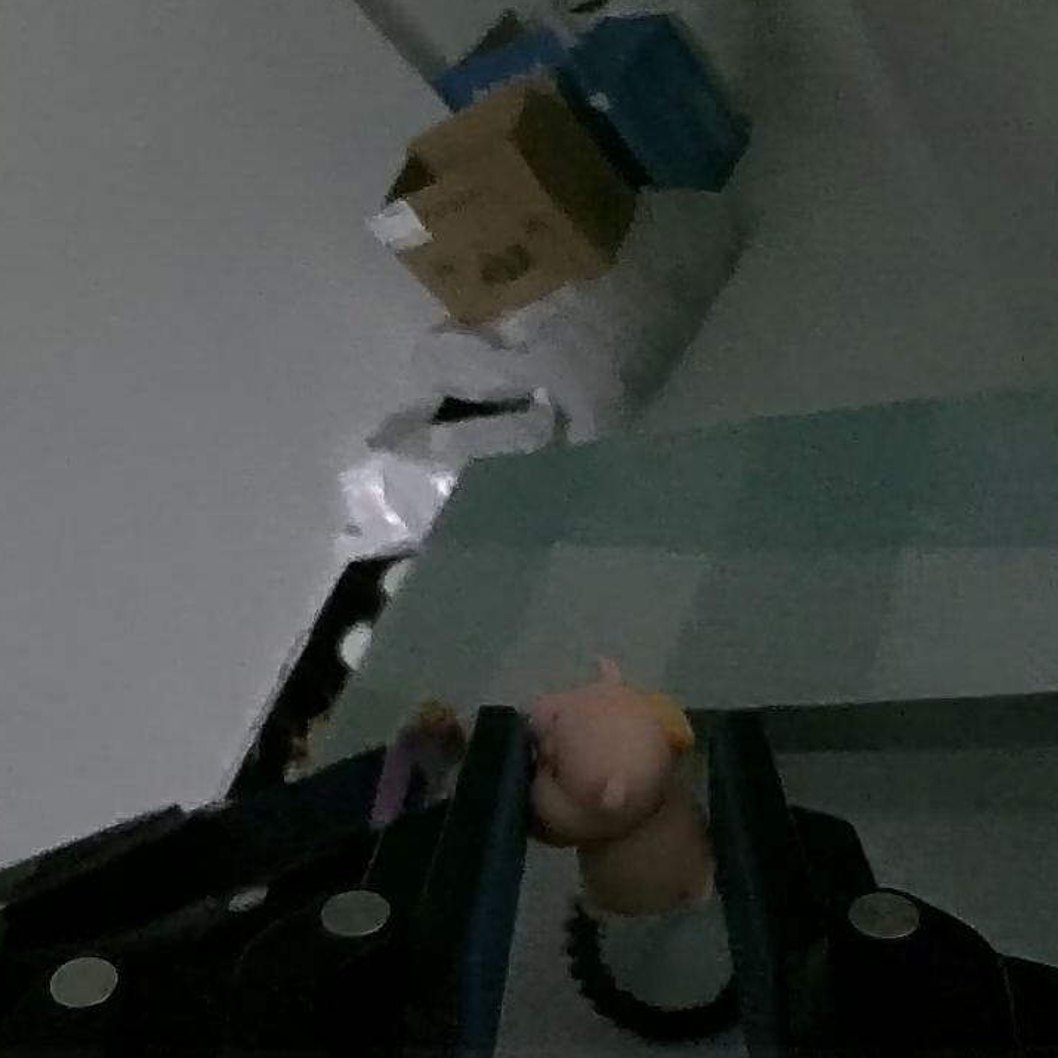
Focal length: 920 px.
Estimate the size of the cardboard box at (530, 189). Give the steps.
Physical span ~ 28.3 cm
Endpoints: (416, 275), (593, 143)
Span in the image = sqrt((593 - 416)**2 + (275 - 143)**2) = 221 px
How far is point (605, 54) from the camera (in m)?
1.181
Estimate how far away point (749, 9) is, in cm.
141.0
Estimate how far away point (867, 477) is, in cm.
28.3
